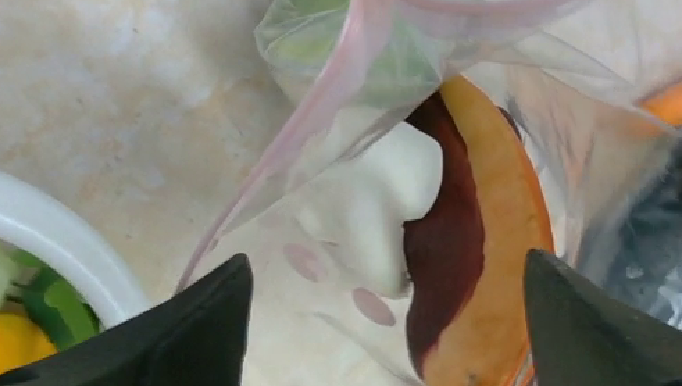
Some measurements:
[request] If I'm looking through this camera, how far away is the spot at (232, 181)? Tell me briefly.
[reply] The camera is 37.9 centimeters from the spot at (232, 181).
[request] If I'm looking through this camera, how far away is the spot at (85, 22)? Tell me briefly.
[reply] The camera is 35.3 centimeters from the spot at (85, 22).
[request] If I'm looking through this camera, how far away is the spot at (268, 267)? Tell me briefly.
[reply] The camera is 38.5 centimeters from the spot at (268, 267).
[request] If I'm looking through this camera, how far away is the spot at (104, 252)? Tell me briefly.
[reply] The camera is 21.5 centimeters from the spot at (104, 252).
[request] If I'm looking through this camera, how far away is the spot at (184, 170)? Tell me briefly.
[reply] The camera is 36.9 centimeters from the spot at (184, 170).
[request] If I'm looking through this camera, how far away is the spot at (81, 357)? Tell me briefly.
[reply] The camera is 8.8 centimeters from the spot at (81, 357).
